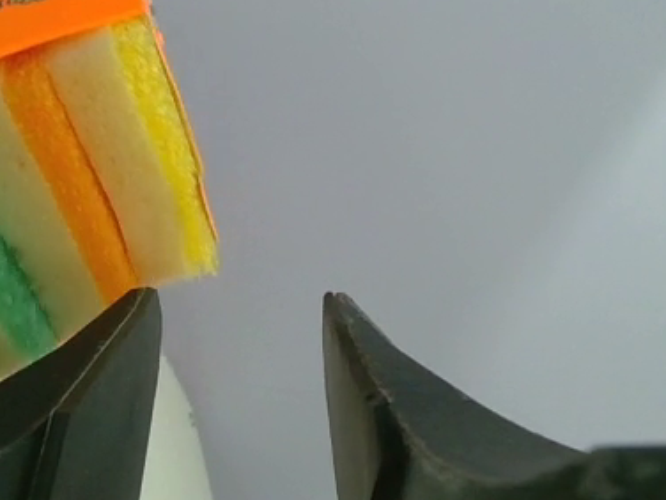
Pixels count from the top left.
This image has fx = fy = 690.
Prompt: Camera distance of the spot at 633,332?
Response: 62 cm

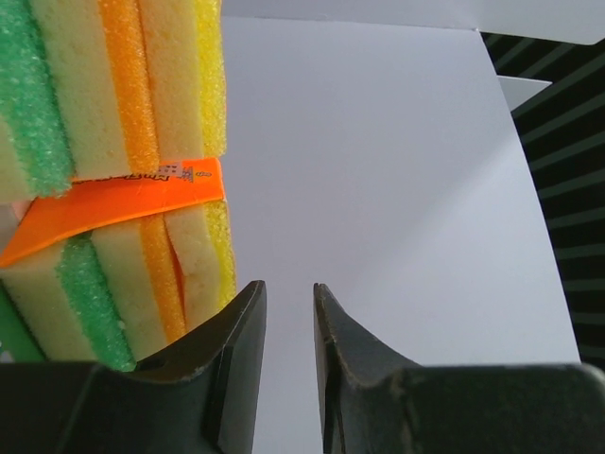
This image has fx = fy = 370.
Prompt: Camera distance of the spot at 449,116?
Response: 58 cm

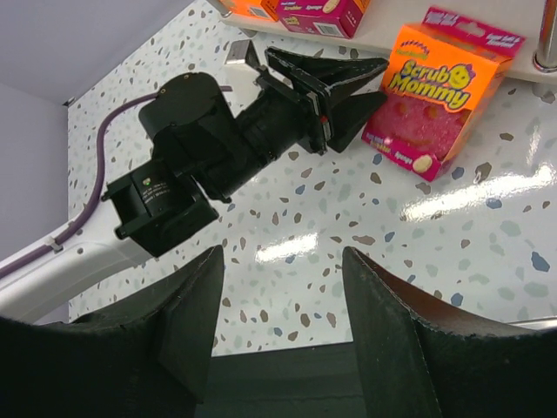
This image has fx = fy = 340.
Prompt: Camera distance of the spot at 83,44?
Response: 82 cm

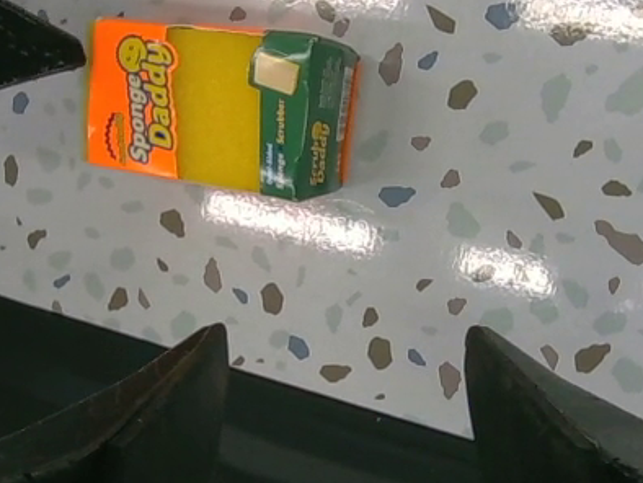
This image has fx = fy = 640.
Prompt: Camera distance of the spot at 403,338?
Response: 35 cm

